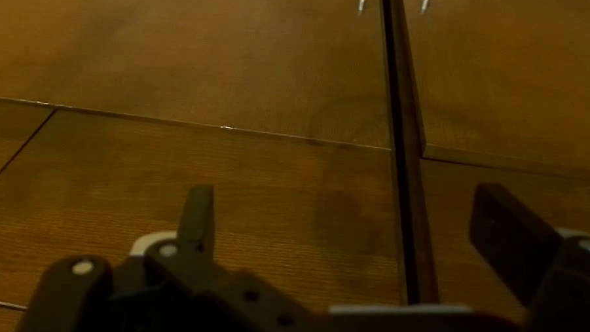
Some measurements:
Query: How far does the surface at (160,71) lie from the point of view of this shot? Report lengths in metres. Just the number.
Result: 0.554
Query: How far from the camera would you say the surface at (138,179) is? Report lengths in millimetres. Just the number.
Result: 415
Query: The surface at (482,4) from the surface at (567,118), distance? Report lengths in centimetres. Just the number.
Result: 31.5
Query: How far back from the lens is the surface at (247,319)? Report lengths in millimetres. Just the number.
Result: 85
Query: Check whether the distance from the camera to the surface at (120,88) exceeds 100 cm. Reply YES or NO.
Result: NO
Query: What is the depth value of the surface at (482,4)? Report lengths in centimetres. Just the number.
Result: 78.5
